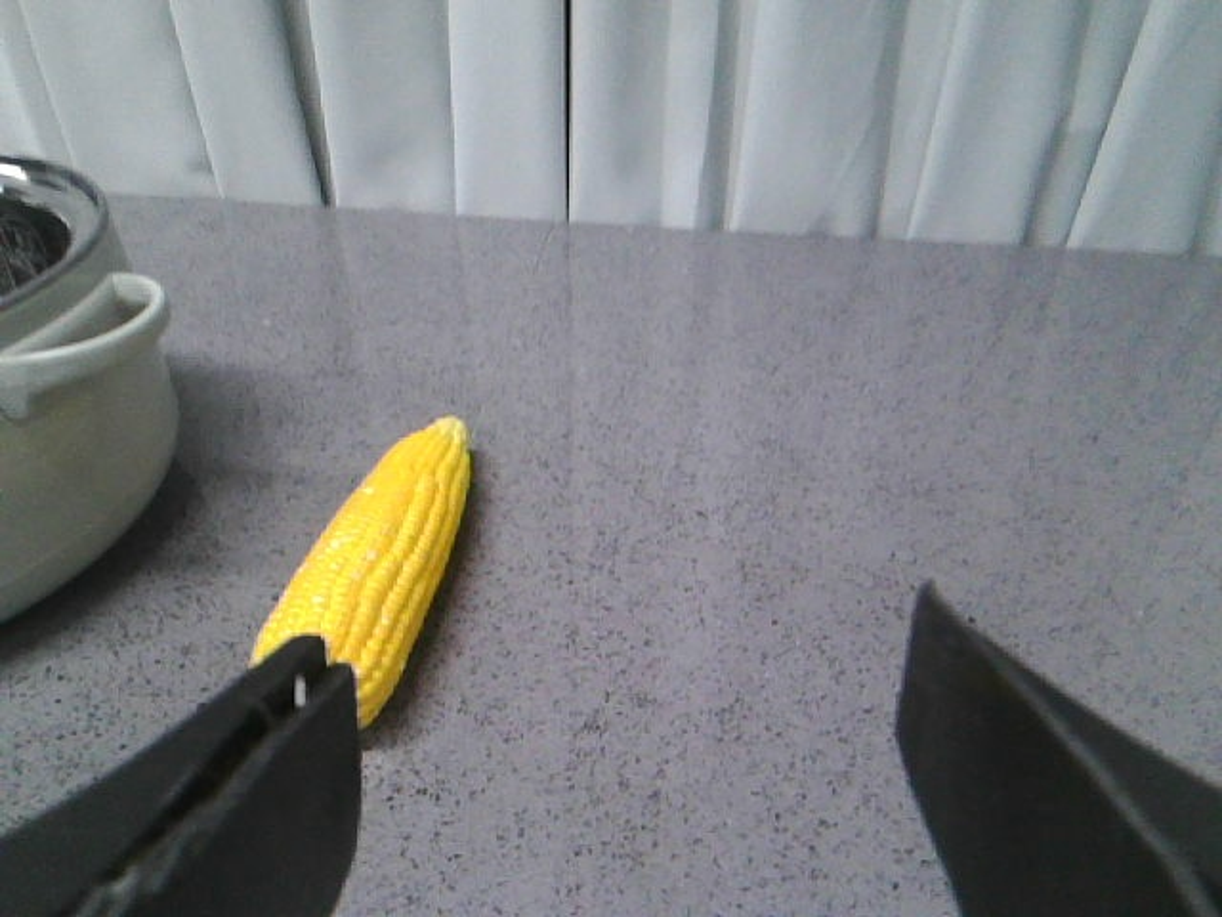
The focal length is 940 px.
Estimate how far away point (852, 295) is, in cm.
64.9
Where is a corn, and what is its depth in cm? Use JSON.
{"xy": [363, 587], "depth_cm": 34.1}
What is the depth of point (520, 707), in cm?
35.4
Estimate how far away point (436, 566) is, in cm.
37.9
